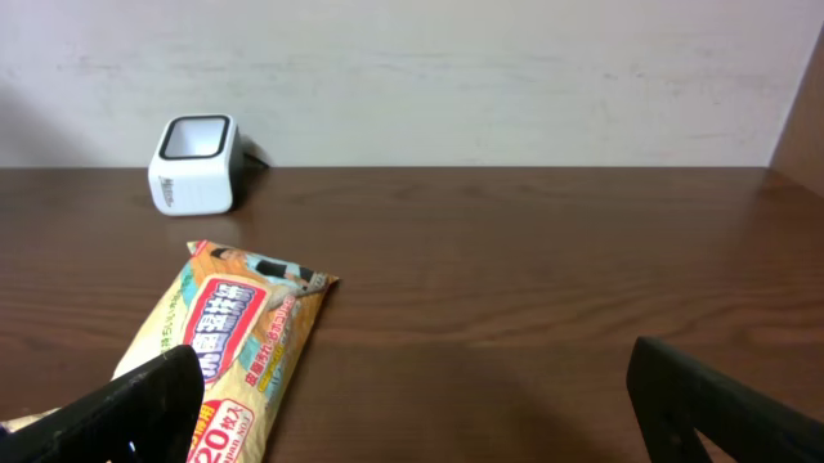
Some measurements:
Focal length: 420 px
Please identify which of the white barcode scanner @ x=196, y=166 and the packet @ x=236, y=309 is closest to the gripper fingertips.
The packet
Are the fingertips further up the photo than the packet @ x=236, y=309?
No
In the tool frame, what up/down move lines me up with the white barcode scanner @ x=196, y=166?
Down by 56 mm
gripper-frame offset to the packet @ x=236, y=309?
Left by 113 mm, then down by 89 mm, then forward by 153 mm
